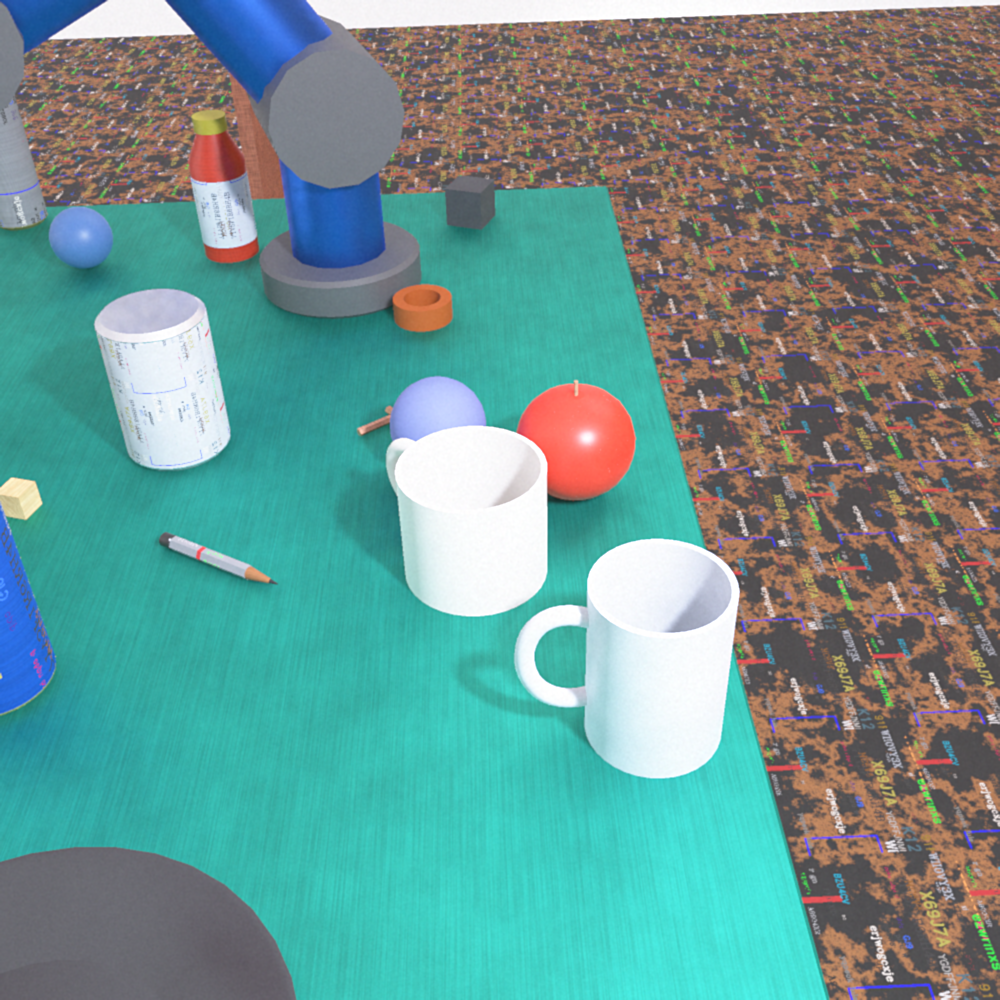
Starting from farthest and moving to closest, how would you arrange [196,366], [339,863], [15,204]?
[15,204]
[196,366]
[339,863]

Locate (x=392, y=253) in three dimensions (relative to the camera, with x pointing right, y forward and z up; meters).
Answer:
(-0.096, 1.027, 0.219)

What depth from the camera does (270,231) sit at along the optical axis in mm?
1159

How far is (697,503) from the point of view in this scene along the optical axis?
7.212 ft

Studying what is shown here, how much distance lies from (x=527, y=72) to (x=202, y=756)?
421.1cm

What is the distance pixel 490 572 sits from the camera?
674 millimetres

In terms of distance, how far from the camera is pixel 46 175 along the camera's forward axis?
3683 millimetres

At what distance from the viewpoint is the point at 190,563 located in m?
0.740

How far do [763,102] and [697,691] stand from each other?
12.792 feet

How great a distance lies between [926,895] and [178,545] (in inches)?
46.57

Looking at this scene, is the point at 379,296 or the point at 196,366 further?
the point at 379,296

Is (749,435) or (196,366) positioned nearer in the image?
(196,366)

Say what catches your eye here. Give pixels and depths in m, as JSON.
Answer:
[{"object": "ball", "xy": [81, 237], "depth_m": 1.063}, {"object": "hex key", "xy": [376, 423], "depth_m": 0.858}]

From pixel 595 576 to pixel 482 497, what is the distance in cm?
19.1

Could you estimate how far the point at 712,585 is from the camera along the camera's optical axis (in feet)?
1.919

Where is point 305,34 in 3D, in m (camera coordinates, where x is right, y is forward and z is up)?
(-0.151, 0.894, 0.360)

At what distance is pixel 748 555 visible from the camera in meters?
2.070

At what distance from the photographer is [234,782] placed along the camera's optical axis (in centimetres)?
59.6
